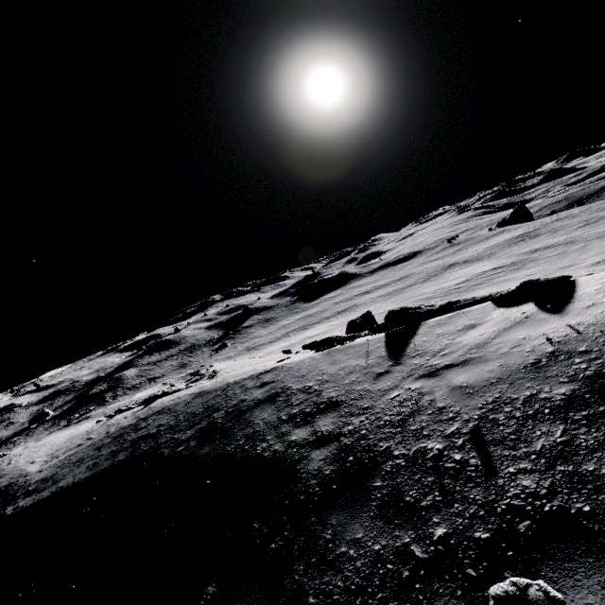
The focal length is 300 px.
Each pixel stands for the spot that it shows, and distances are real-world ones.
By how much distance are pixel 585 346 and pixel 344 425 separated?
3.65 meters

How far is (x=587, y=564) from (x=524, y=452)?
3.44ft

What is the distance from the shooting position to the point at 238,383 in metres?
10.3

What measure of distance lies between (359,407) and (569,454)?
3261 millimetres

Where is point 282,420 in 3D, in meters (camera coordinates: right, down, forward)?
(-0.44, 2.57, 6.60)

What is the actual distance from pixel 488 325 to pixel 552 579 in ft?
15.8

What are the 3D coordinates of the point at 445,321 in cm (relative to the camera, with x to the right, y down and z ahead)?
(357, 48, 754)

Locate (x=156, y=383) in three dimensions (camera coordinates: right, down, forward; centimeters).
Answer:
(-3814, 2111, 7900)

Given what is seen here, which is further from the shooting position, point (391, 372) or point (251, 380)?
point (251, 380)

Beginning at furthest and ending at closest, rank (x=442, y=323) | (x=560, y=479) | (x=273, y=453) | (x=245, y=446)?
1. (x=442, y=323)
2. (x=245, y=446)
3. (x=273, y=453)
4. (x=560, y=479)

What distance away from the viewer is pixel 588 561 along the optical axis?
7.07ft

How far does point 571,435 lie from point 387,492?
6.56ft

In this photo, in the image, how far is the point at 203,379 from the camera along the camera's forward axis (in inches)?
1158

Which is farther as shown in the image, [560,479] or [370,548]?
[370,548]

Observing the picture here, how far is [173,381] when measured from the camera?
38250 mm

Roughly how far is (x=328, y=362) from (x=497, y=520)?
586 centimetres

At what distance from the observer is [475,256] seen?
7088 cm

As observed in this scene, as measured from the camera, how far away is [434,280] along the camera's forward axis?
63.2 m

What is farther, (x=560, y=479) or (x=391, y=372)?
(x=391, y=372)

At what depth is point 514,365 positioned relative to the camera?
4.29 metres

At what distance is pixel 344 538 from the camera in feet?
11.2

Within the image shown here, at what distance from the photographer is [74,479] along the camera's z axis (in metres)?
10.2

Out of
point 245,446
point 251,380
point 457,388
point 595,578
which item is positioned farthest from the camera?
point 251,380
